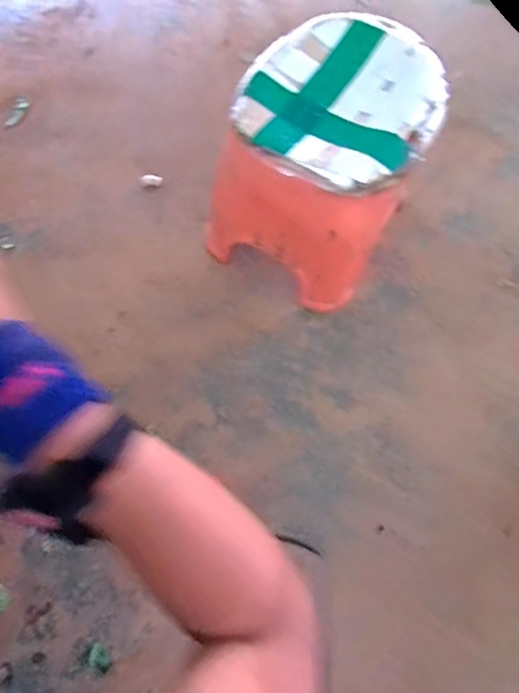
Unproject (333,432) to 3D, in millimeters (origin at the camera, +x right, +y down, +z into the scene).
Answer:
(107, 125, 634)

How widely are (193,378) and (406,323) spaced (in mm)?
354

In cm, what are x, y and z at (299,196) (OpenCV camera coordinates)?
(4.9, -18.3, 54.7)

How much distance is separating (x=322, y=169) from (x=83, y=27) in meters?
0.727

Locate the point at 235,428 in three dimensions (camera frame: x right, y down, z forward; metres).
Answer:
(-0.035, 0.120, 0.632)

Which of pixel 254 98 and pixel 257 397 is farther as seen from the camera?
pixel 257 397

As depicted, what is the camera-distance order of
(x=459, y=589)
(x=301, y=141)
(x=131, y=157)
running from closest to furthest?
(x=301, y=141) < (x=459, y=589) < (x=131, y=157)

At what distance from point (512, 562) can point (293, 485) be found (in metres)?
0.301

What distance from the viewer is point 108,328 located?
2.232 feet

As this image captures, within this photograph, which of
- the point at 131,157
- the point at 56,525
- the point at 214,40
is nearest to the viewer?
the point at 56,525

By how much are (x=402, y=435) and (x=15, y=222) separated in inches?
28.68

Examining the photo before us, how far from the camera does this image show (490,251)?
76.8cm

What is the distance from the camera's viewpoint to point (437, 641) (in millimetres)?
570

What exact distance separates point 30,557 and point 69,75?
0.866m

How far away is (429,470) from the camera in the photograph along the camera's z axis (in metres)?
0.632

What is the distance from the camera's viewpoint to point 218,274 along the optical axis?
28.31 inches

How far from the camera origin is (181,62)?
894 millimetres

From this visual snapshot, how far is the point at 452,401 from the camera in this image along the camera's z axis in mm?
679

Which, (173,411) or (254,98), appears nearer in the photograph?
(254,98)

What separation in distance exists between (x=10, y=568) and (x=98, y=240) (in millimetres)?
501

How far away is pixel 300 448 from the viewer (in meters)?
0.617

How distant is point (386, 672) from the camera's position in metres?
0.577

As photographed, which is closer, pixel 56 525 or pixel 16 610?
pixel 56 525
